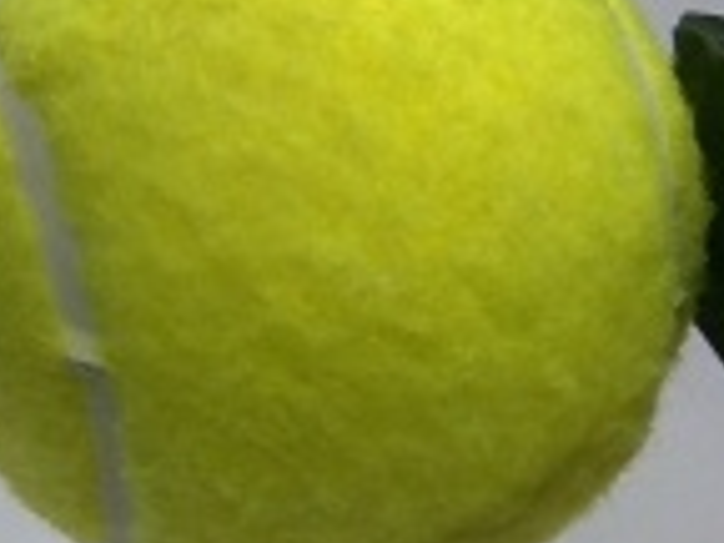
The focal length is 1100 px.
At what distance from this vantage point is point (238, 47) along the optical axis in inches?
2.50

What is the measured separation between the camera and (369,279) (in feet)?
0.21

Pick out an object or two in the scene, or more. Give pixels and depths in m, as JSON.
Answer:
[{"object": "ball", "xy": [304, 213], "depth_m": 0.063}]

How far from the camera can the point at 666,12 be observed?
545 mm

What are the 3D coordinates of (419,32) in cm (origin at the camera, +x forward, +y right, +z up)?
(6.5, 0.3, 1.4)

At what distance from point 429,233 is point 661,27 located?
502 mm

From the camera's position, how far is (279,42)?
63mm

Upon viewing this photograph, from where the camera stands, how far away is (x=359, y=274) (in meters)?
0.06

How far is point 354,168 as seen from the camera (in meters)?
0.06

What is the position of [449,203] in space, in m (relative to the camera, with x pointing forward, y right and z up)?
(0.064, 0.005, 0.004)

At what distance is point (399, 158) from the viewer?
63 millimetres

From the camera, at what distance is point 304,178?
0.06 metres
